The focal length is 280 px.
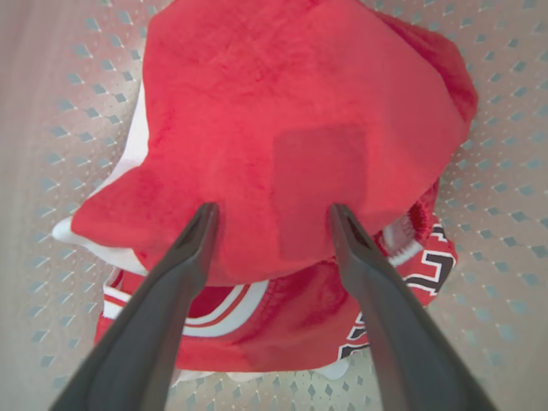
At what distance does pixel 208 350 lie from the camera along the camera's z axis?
0.497ft

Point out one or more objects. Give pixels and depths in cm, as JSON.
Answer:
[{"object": "jersey", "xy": [301, 325], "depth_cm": 15.7}]

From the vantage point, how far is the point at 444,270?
6.52 inches

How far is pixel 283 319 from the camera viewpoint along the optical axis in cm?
15.6

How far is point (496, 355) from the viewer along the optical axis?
12.9 centimetres

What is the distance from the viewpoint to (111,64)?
131 mm

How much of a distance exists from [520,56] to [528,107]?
2.7 centimetres

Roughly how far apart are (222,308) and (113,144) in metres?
0.11

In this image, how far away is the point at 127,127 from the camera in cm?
15.2

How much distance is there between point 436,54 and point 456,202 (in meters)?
0.09

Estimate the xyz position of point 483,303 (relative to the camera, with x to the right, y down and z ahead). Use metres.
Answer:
(0.108, 0.051, 0.144)

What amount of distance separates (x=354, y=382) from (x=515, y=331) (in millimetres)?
108

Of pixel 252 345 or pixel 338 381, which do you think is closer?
pixel 252 345

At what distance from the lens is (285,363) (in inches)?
6.43

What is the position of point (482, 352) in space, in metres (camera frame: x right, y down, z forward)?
(0.102, 0.072, 0.137)

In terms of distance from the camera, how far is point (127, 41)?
0.13 m

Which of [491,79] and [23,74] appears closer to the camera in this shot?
[23,74]

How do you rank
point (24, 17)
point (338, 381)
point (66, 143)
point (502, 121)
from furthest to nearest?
point (338, 381) > point (502, 121) > point (66, 143) > point (24, 17)
